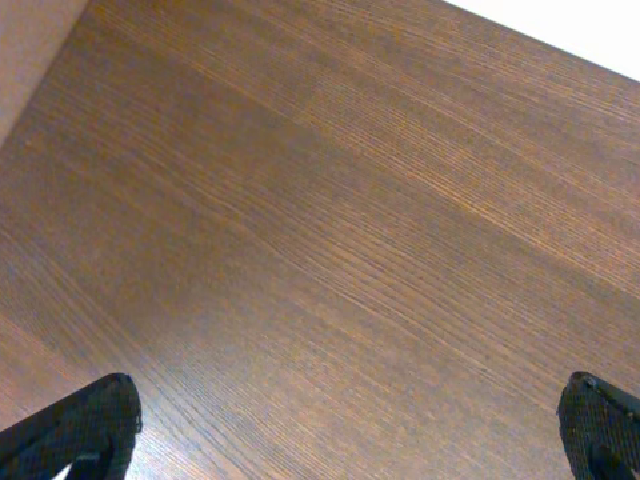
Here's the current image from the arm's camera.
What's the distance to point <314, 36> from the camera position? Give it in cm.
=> Roughly 38.0 cm.
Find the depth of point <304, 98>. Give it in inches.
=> I'd say 14.7 in.
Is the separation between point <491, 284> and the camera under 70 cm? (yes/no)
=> yes
